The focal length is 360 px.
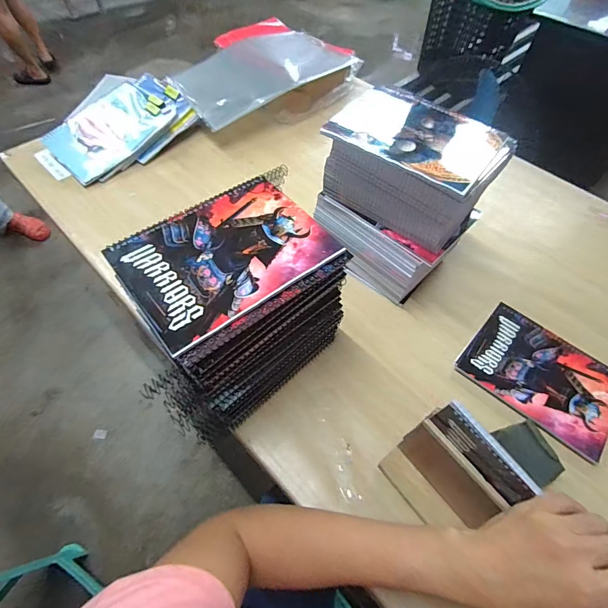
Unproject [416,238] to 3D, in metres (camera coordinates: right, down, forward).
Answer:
(0.159, -0.092, 0.515)

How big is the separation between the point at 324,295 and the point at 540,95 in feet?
7.61

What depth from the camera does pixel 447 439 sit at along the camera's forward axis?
1.210 feet

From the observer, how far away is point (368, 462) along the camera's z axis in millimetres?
460

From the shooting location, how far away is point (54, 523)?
121.3 cm

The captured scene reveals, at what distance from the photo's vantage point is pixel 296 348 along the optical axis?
1.495 feet

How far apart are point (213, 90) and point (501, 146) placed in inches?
27.98

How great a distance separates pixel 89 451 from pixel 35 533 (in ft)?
0.90

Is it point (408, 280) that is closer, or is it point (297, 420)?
point (297, 420)

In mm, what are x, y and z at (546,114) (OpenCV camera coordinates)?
(1358, -1060, 2034)

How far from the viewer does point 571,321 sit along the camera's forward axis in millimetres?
596

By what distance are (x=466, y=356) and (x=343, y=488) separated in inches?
10.31

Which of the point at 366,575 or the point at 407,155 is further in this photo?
the point at 407,155

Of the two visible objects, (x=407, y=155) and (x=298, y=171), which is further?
(x=298, y=171)

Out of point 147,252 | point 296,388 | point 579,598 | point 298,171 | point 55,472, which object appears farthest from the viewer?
point 55,472

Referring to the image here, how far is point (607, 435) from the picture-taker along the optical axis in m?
0.49

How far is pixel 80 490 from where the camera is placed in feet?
4.28

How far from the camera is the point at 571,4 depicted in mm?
2011

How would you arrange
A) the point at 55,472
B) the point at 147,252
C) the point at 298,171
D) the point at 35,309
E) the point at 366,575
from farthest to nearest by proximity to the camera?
1. the point at 35,309
2. the point at 55,472
3. the point at 298,171
4. the point at 147,252
5. the point at 366,575

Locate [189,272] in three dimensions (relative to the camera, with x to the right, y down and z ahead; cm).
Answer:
(-11.0, -3.0, 35.1)

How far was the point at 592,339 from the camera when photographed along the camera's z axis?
577 millimetres

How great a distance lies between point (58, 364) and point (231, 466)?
897mm

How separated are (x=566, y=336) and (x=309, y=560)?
20.47 inches
